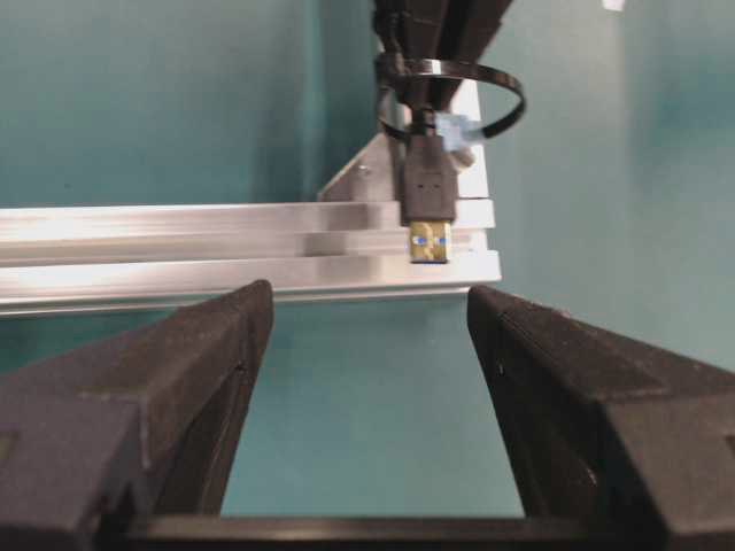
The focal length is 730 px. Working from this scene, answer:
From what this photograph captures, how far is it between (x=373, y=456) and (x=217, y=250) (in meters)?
0.09

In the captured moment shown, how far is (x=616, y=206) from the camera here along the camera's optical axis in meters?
0.30

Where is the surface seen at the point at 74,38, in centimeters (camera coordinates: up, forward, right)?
(8.6, 26.9, -10.4)

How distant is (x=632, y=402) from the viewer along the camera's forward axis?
91 mm

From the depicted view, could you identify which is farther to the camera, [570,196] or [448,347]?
[570,196]

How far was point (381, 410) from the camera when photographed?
0.860ft

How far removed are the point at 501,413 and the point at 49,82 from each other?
0.21 m

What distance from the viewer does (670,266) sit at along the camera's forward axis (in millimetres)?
298

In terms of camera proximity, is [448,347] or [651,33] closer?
[448,347]

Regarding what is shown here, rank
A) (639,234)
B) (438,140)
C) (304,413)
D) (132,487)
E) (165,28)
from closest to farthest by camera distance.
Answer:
(132,487) < (438,140) < (304,413) < (165,28) < (639,234)

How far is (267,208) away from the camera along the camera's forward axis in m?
0.24

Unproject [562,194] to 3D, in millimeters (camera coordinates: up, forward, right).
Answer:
(31, 295, 84)

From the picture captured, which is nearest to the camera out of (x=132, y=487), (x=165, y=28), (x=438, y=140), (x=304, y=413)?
(x=132, y=487)

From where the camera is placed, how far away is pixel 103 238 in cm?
22.9

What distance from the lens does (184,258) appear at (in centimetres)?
23.6

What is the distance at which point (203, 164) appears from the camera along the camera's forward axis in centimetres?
26.8

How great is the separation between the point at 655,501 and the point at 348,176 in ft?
0.61

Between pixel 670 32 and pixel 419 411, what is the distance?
0.668ft

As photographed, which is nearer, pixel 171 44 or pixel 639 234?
pixel 171 44

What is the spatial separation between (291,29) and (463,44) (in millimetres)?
100

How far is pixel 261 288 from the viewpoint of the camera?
15.7 centimetres

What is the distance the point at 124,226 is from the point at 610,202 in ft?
0.62

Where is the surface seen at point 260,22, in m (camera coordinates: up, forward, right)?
(0.097, 0.285, -0.037)
